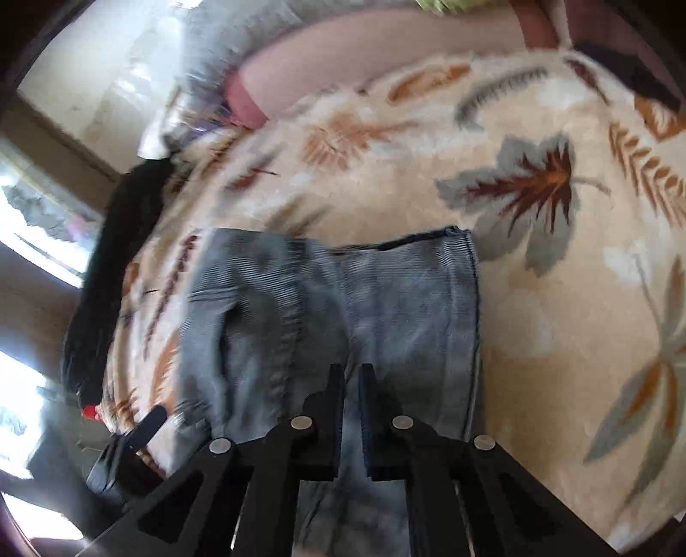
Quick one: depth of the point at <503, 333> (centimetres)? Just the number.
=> 13.3
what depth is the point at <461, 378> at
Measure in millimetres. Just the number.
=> 110
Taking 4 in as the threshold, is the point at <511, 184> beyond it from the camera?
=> yes
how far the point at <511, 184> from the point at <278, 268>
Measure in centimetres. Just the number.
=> 18.8
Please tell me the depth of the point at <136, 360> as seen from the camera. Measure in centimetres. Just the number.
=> 32.1
